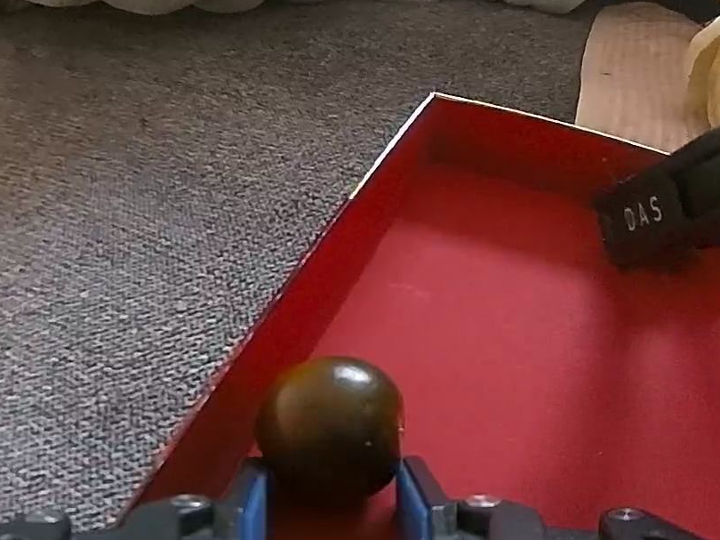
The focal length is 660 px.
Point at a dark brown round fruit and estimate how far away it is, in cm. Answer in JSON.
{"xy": [330, 431], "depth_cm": 14.6}
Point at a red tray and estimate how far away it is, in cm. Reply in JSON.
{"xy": [628, 336], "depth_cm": 20.7}
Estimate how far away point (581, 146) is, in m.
0.244
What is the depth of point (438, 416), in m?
0.187
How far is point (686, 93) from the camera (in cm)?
30.5
